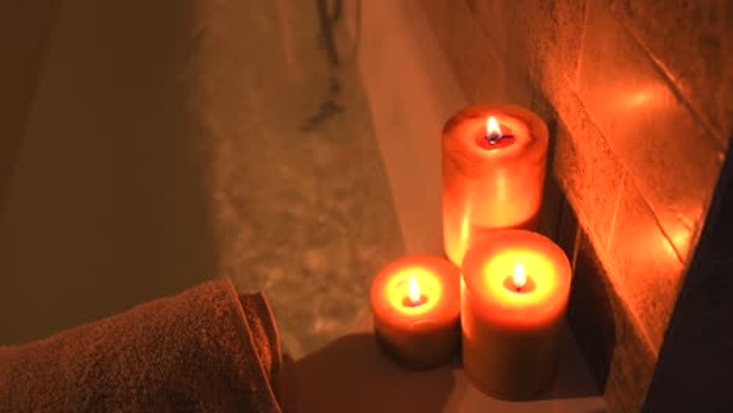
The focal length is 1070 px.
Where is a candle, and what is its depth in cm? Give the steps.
Location: (512, 312)
Edge pixels: (508, 398), (517, 230)
Apparent span = √((517 − 508)² + (398 − 230)²) = 168 px
True span ≈ 11.0 cm
Distance = focal length × true span / apparent span = 1070 × 11.0 / 168 = 70.1 cm
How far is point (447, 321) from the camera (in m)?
0.750
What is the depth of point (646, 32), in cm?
57.1
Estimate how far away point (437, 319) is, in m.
0.745
